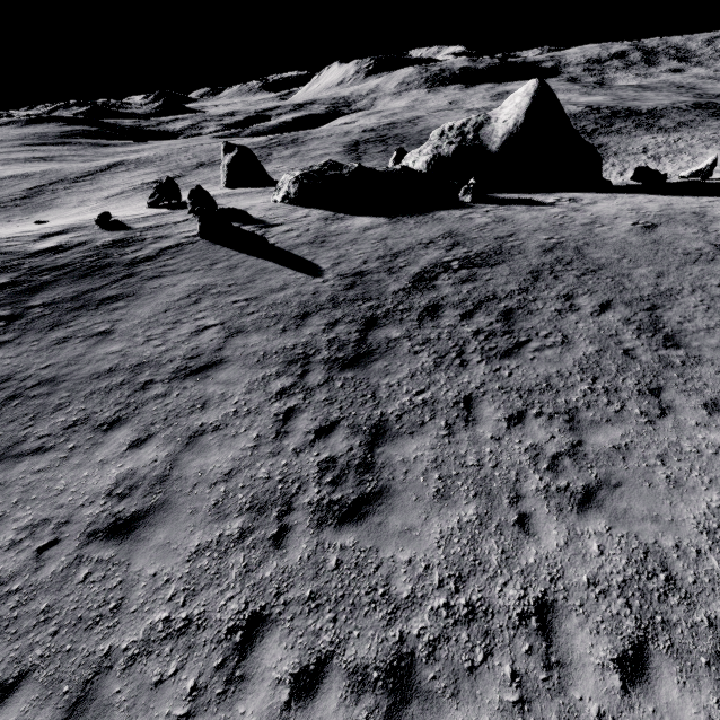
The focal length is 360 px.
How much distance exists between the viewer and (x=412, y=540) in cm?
597

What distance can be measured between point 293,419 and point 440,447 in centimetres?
328

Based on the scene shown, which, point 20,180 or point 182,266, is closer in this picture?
point 182,266

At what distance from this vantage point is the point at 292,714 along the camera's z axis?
4434 mm

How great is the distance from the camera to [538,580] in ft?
17.6

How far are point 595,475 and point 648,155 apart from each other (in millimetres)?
58547

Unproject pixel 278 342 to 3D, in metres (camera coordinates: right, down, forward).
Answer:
(-2.38, -0.51, 10.47)

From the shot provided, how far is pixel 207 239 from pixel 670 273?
60.3ft

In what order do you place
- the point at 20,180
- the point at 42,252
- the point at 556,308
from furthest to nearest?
the point at 20,180 → the point at 42,252 → the point at 556,308

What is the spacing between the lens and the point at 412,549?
586 centimetres

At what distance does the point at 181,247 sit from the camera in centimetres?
1631

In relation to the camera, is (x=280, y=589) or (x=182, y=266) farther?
(x=182, y=266)

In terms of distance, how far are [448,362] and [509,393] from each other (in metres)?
1.68

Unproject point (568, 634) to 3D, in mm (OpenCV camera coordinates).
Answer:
(2786, 3679, 4837)

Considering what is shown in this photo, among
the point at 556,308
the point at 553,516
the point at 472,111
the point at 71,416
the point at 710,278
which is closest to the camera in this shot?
the point at 553,516

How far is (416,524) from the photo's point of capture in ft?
20.2

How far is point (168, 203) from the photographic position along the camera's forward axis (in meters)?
23.2

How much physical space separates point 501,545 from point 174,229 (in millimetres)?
19750

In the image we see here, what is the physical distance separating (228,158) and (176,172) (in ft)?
79.4

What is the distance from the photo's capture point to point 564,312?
10713 millimetres

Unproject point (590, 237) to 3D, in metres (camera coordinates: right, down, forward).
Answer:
(9.43, -5.01, 14.77)

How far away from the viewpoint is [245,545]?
6.09 m

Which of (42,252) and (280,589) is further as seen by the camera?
(42,252)
